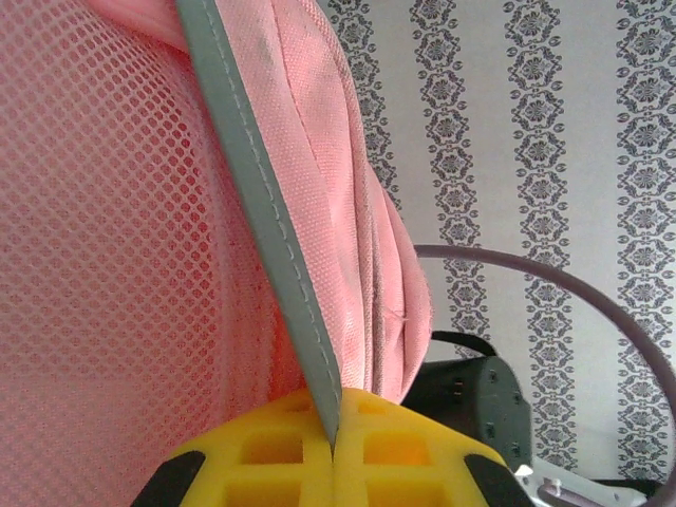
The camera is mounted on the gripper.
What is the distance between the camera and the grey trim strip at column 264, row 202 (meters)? 0.077 m
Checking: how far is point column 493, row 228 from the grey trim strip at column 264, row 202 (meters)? 0.691 m
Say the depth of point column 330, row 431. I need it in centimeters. 7.0 cm
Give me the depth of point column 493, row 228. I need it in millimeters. 704 mm
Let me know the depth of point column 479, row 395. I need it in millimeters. 194 mm
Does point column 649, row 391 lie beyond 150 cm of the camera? no
